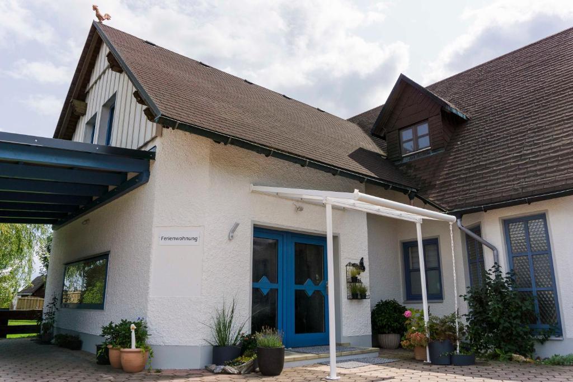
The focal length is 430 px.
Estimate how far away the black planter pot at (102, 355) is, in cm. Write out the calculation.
Edges: (101, 344), (102, 364)
Actual size ≈ 34.6 cm
Size in the image = √((102 − 101)² + (364 − 344)²) = 20 px
Distance from the camera = focal length × actual size / size in the image = 430 × 34.6 / 20 = 743.9 cm
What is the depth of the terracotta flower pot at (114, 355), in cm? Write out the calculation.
Edges: (113, 347), (115, 368)
Actual size ≈ 33.1 cm
Size in the image = √((115 − 113)² + (368 − 347)²) = 21 px
Distance from the camera = focal length × actual size / size in the image = 430 × 33.1 / 21 = 677.8 cm
